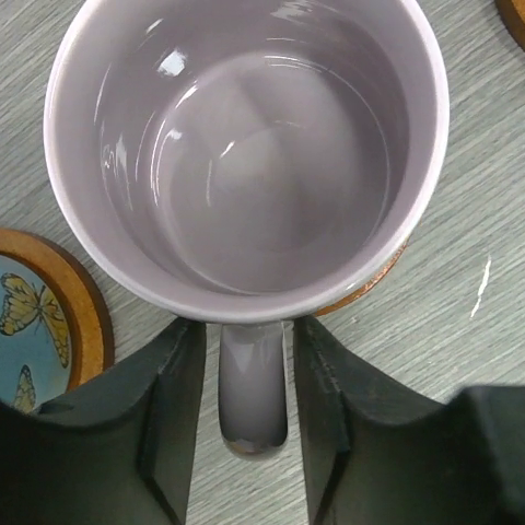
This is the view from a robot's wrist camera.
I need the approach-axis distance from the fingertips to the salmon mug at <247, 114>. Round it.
About 4 cm along the axis.
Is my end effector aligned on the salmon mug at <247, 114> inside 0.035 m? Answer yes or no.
No.
